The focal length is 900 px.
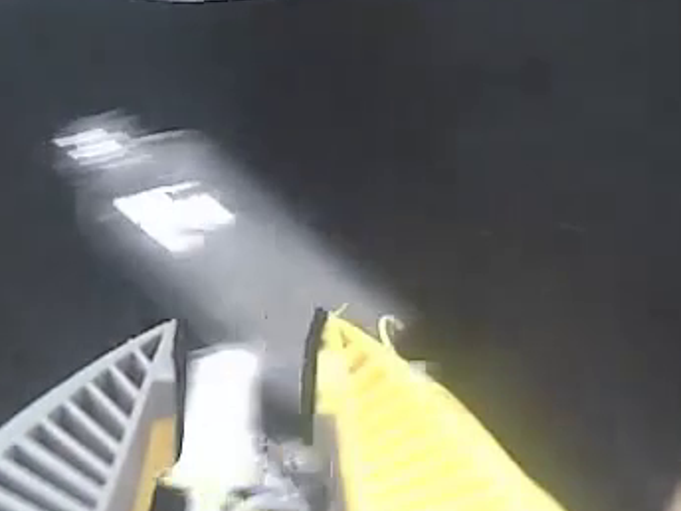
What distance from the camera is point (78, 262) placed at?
0.997 feet

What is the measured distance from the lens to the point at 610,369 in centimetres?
29.7

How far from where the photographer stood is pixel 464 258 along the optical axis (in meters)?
0.31

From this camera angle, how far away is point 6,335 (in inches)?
11.74

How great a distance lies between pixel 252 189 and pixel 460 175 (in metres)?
0.07

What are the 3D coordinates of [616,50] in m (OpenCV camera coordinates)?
(0.097, -0.072, 0.323)

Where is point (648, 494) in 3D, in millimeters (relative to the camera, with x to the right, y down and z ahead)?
(94, 73, 289)

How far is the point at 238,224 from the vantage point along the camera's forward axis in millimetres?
307

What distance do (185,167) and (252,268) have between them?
1.73 inches

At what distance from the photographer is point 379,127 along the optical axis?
31.5cm

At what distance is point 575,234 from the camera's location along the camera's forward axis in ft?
1.01

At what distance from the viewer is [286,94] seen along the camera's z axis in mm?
318

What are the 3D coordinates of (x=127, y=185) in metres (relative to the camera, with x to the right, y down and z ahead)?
(-0.075, -0.025, 0.310)

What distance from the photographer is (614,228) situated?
1.010ft

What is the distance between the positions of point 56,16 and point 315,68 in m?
0.10

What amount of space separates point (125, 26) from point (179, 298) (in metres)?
0.10

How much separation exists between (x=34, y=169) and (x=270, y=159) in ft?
0.28

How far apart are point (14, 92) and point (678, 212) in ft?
0.77
